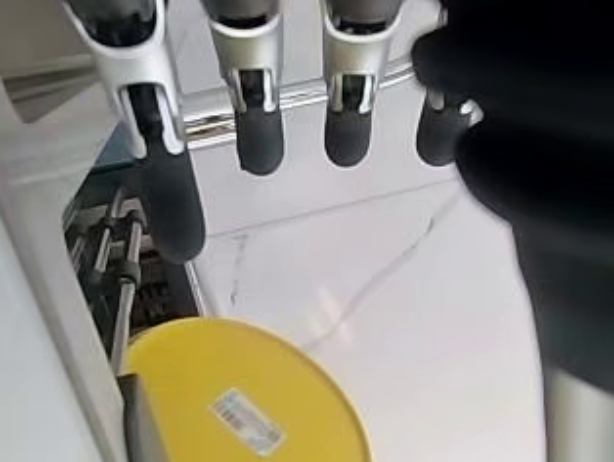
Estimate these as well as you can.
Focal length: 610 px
the spot at (x=350, y=10) observed depth:
0.132 metres
depth offset the spot at (x=219, y=343) relative to the spot at (x=568, y=126):
0.392 metres
camera range to the spot at (x=42, y=314):
0.134 metres
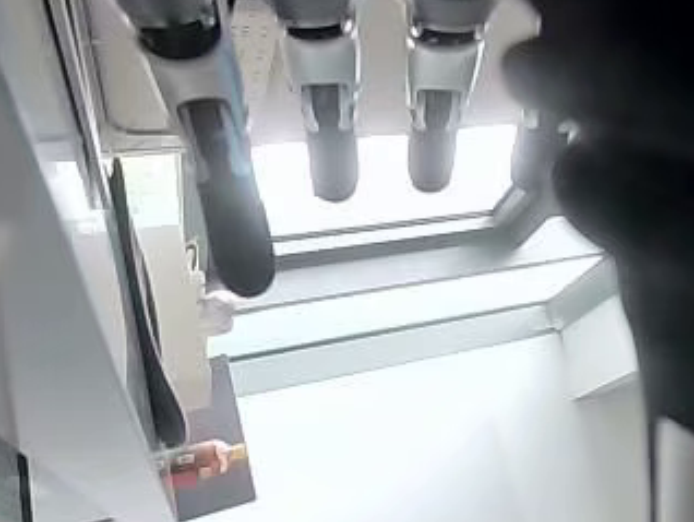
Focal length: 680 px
the spot at (x=64, y=212) observed depth:
0.135 metres
depth offset the spot at (x=337, y=110) relative to the spot at (x=527, y=44):
0.111 metres
camera range to the spot at (x=417, y=20):
0.142 metres
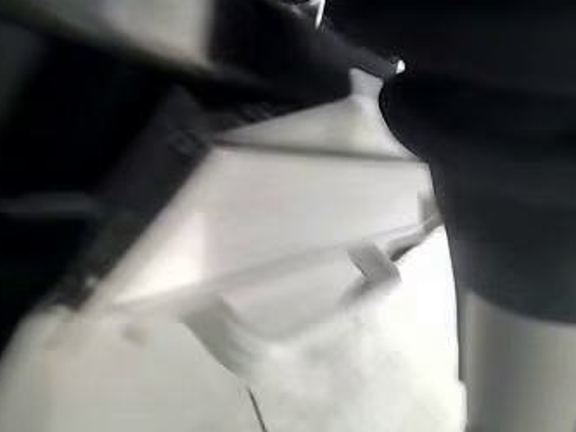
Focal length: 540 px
the spot at (x=130, y=244) observed depth:
0.091 metres
depth offset the spot at (x=291, y=405) relative to the spot at (x=545, y=192):
0.887 metres
camera range to the spot at (x=365, y=16):
0.069 metres
